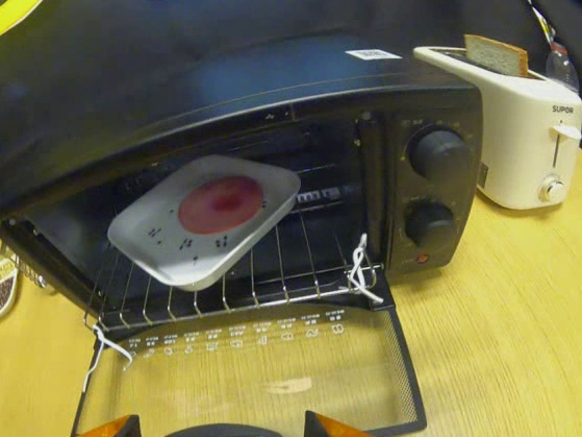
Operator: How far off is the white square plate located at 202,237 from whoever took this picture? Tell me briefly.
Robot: The z-distance from the camera to the white square plate located at 202,237 is 26.4 cm.
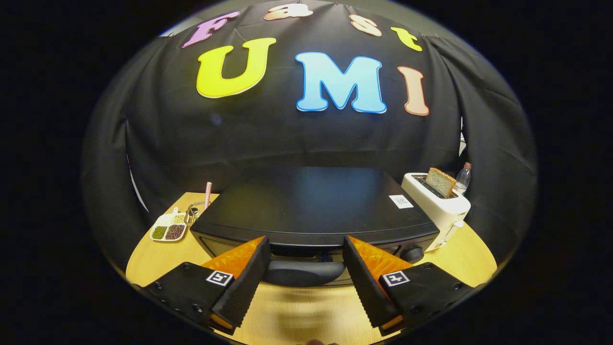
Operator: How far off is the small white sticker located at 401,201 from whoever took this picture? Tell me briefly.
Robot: The z-distance from the camera to the small white sticker located at 401,201 is 20.2 cm.
